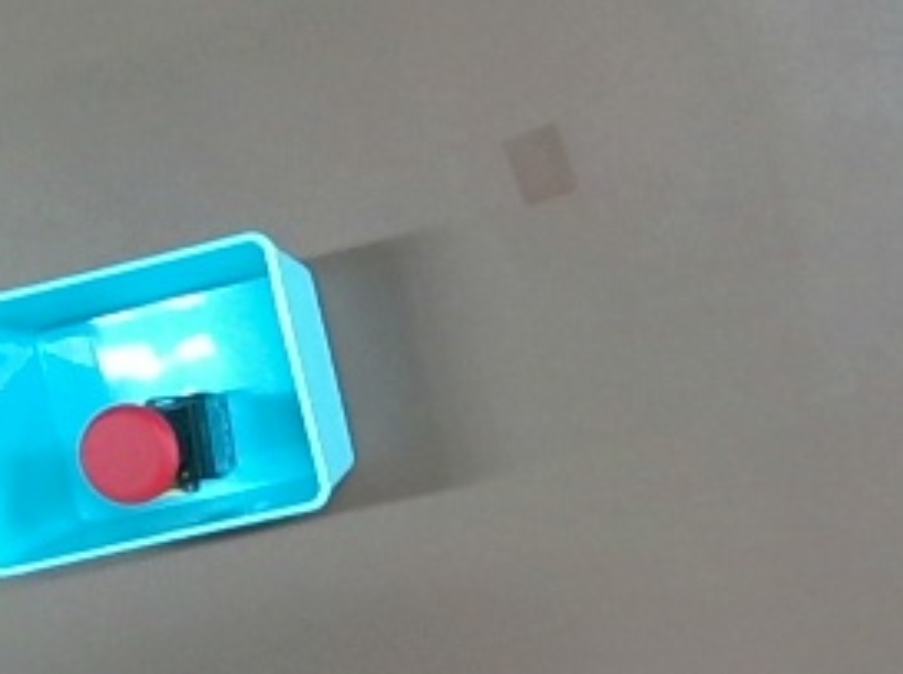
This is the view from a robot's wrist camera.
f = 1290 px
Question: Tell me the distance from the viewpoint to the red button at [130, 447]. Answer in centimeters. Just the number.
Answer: 48.5

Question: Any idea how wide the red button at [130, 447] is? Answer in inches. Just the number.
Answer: 1.5

